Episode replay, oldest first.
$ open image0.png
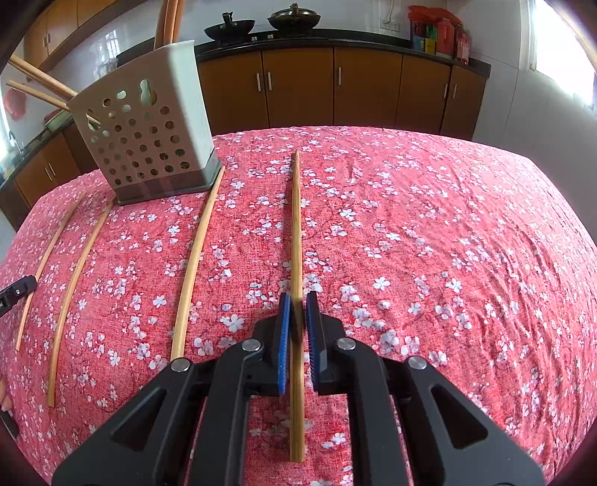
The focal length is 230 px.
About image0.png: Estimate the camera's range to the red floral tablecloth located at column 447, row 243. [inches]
6.1in
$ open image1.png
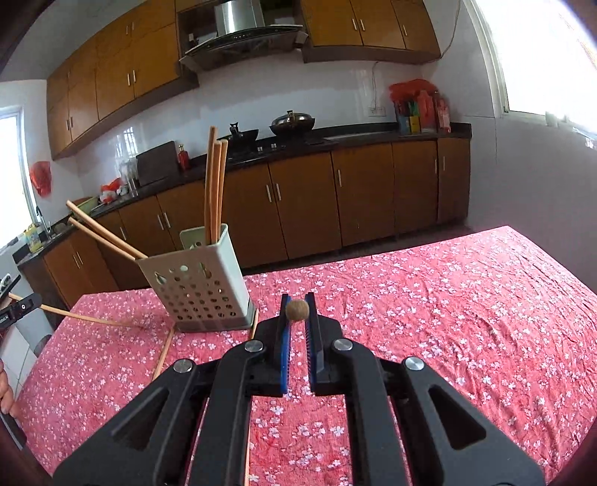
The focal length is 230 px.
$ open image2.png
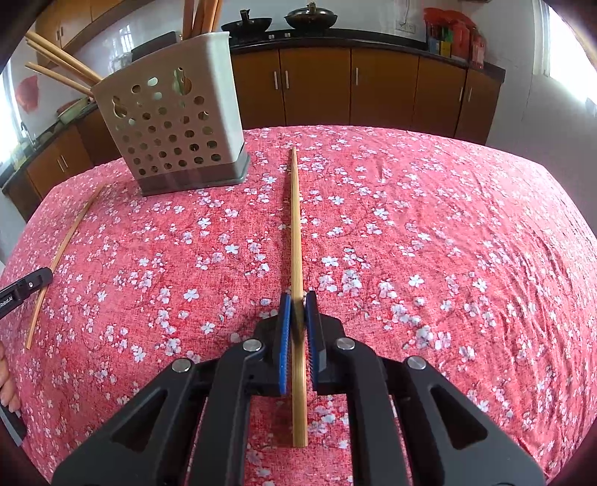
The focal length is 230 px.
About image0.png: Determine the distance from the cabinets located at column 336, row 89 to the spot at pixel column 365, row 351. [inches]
54.0in
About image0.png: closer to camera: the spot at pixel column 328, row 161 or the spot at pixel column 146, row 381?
the spot at pixel column 146, row 381
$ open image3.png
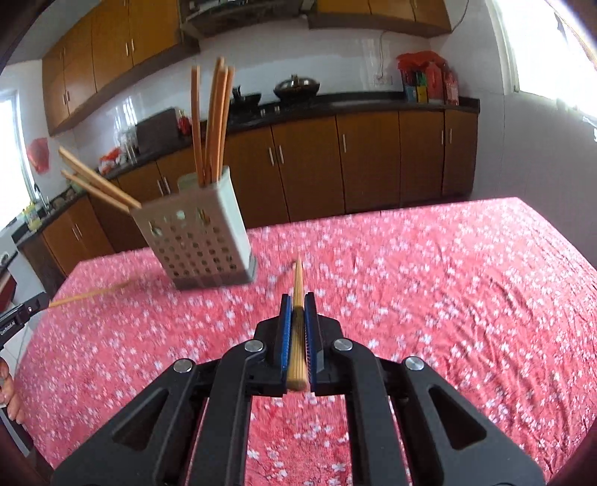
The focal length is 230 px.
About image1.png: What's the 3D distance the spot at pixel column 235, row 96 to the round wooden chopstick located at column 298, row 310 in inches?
77.6in
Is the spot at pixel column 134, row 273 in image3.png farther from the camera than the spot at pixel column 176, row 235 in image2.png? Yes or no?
yes
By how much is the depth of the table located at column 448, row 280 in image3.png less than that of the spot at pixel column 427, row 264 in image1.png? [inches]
5.0in
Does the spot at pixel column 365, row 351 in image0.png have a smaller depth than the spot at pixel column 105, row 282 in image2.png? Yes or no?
yes
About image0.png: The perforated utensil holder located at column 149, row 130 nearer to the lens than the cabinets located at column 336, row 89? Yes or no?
yes
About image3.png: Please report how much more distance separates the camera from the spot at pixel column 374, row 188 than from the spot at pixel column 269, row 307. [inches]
47.6in
